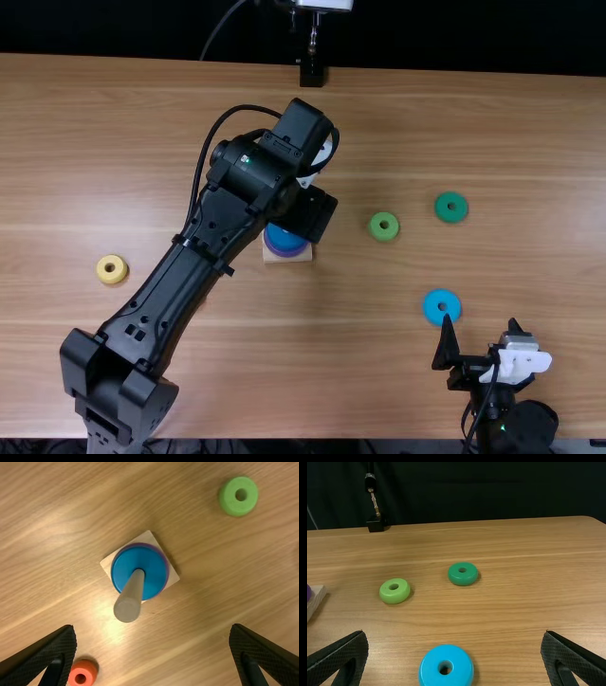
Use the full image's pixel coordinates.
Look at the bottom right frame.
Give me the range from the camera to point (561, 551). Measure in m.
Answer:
0.424 m
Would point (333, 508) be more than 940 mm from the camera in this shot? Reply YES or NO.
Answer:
NO
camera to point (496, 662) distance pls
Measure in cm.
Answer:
22.6 cm
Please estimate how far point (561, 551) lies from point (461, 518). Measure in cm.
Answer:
39.7 cm
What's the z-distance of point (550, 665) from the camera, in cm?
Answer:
8.6 cm
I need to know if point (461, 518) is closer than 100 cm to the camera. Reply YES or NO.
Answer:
YES
